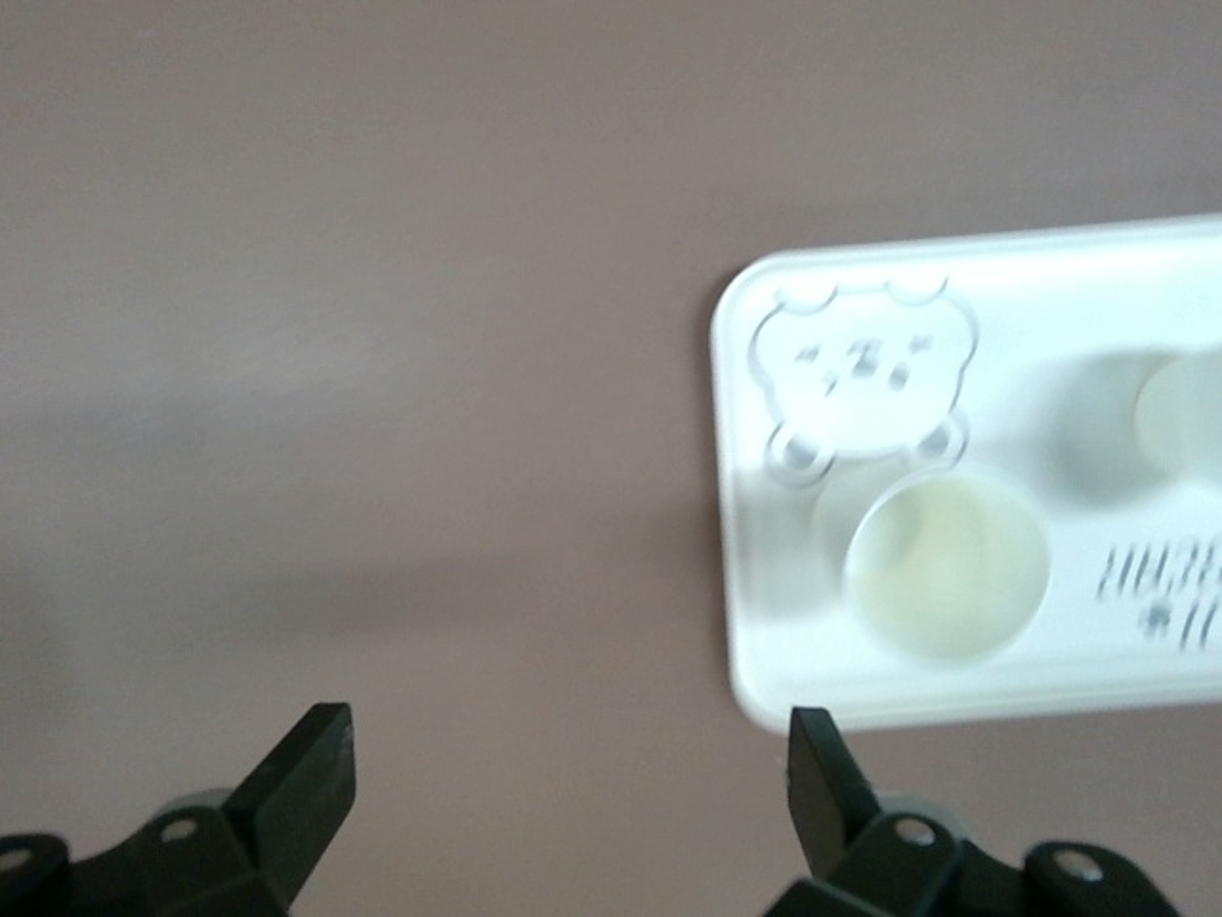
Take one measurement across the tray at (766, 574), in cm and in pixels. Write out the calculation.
Actual span ≈ 22.9 cm
Edges: (959, 240), (997, 716)
Apparent span = √((997 − 959)² + (716 − 240)²) = 478 px
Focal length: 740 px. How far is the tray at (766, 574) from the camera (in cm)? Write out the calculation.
Distance from the camera = focal length × actual span / apparent span = 740 × 22.9 / 478 = 35.5 cm
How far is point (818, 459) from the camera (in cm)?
34.2
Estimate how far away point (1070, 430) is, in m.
0.34
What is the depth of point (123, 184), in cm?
32.6
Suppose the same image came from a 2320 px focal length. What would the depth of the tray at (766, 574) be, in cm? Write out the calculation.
Distance from the camera = focal length × actual span / apparent span = 2320 × 22.9 / 478 = 111.1 cm
